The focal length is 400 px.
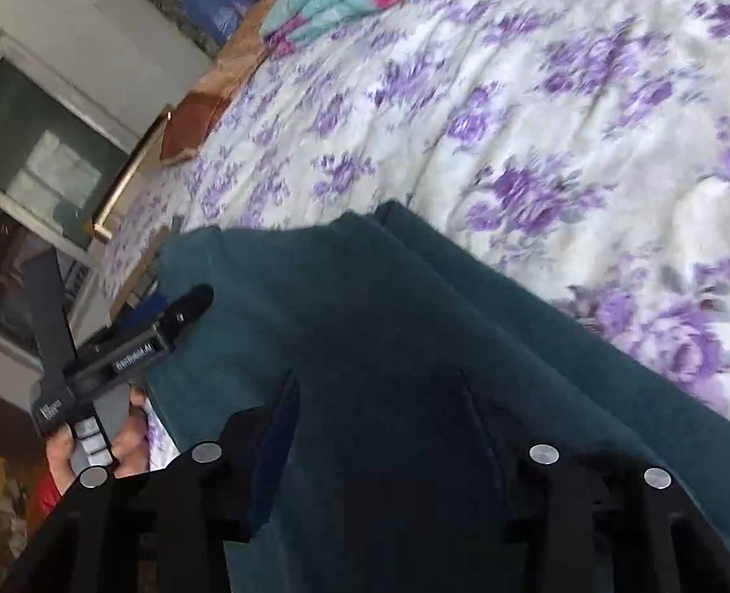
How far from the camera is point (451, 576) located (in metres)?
0.087

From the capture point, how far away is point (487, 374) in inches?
4.56

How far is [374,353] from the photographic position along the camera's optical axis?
14.9cm

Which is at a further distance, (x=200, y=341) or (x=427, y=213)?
(x=200, y=341)

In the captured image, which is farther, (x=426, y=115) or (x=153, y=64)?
(x=153, y=64)

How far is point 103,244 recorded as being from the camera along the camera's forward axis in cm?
148.8

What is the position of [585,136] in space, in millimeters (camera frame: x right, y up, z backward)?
(93, 66, -139)

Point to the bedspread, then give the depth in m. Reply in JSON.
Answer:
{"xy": [665, 129], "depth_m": 0.110}

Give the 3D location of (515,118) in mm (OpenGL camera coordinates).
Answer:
(74, 88, -173)

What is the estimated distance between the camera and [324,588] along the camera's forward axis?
4.22 inches

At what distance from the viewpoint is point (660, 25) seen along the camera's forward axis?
12.5 cm

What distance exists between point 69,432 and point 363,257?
0.225m

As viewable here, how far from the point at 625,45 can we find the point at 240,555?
0.301 m

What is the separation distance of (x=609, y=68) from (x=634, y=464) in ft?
0.572

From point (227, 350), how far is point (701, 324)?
0.227 metres

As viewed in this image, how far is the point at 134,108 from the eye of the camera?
1.374 metres

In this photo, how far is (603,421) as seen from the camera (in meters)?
0.083

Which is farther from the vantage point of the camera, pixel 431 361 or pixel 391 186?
pixel 391 186
